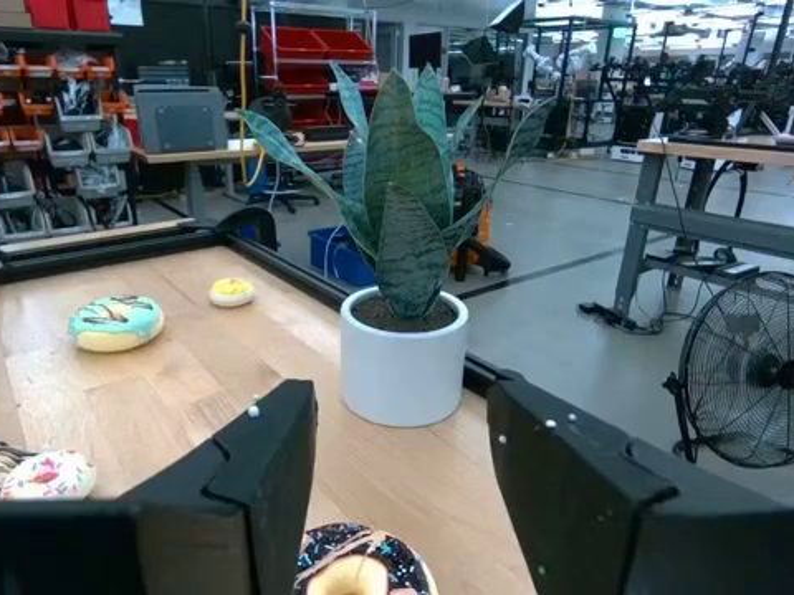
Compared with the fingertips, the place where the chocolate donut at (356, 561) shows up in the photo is lower.
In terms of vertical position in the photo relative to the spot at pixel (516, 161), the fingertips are further down.
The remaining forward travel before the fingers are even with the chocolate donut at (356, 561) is 3.6in.
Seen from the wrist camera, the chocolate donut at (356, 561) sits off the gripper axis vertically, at 5.5in down.
